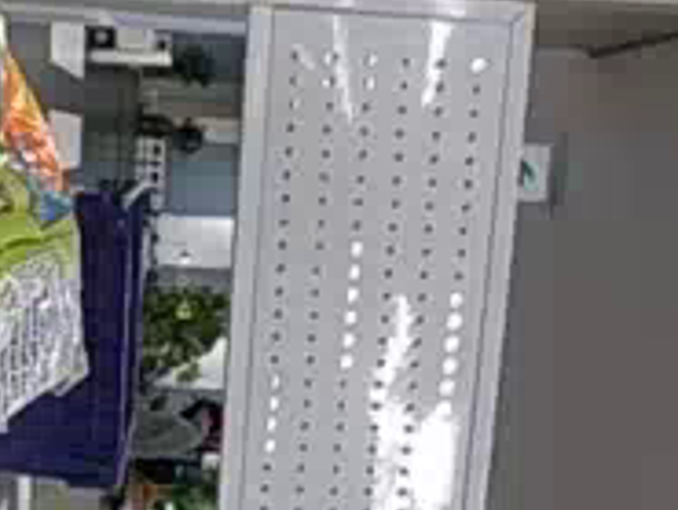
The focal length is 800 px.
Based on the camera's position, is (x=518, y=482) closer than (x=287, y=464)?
No

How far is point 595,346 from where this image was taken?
3.003 meters

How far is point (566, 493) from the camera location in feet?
10.300

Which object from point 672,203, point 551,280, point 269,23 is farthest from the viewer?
point 551,280

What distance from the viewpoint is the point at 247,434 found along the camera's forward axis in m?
0.567

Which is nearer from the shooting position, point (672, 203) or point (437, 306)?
point (437, 306)

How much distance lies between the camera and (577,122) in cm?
321.3

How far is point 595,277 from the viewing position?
3.029 meters

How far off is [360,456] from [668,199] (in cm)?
228.0

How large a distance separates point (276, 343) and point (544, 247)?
298.5cm

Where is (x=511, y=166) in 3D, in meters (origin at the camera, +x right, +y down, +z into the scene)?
(0.115, -0.061, 0.581)

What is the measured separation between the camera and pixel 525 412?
3.513m

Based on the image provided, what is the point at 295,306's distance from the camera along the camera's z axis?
0.561 m

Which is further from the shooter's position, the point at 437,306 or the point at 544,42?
the point at 544,42

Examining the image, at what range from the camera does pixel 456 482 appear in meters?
0.609

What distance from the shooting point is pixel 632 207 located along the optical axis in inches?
110.85

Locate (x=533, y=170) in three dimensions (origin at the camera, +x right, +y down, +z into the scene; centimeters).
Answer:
(76.2, -34.3, 341.2)

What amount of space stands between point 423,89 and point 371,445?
25.4 centimetres

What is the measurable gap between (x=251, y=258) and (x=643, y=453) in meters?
2.425

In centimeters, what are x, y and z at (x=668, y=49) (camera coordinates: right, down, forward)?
(99.9, -63.8, 267.5)

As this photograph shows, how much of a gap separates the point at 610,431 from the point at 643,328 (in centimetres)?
39.3

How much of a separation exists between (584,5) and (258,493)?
210.1cm

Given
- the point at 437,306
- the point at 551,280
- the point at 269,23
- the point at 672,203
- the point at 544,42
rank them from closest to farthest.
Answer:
the point at 269,23
the point at 437,306
the point at 672,203
the point at 544,42
the point at 551,280
